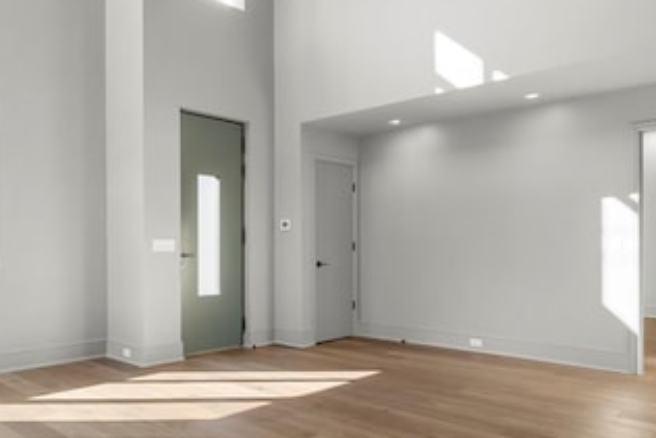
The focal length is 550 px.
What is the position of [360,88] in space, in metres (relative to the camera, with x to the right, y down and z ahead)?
(0.27, -1.31, 5.83)

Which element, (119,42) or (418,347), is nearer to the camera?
(119,42)

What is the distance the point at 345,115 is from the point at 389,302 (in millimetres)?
2340

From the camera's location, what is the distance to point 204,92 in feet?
18.9

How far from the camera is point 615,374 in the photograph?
533cm

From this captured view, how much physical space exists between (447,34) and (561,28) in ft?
3.03

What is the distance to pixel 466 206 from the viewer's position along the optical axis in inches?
252

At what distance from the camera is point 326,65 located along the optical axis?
20.1 feet

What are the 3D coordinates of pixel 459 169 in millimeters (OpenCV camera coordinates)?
(1382, -530, 6452)

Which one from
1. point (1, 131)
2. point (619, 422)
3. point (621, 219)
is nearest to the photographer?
point (619, 422)

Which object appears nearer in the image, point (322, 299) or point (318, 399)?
point (318, 399)

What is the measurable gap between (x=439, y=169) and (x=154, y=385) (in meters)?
3.96

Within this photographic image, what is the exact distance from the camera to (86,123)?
17.4 feet

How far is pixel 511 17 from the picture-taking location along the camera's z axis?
4909 millimetres

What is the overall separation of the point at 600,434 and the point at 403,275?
10.9 feet

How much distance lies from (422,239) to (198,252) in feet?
8.57

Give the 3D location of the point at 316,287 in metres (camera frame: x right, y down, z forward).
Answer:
(-0.18, 0.82, 6.60)

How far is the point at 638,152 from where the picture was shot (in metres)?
5.55

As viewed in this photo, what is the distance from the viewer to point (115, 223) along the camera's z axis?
17.6 feet

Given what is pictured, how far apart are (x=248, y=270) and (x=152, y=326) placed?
4.70 ft

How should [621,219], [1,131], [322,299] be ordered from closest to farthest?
1. [1,131]
2. [621,219]
3. [322,299]

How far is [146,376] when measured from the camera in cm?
463

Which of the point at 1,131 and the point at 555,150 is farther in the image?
the point at 555,150
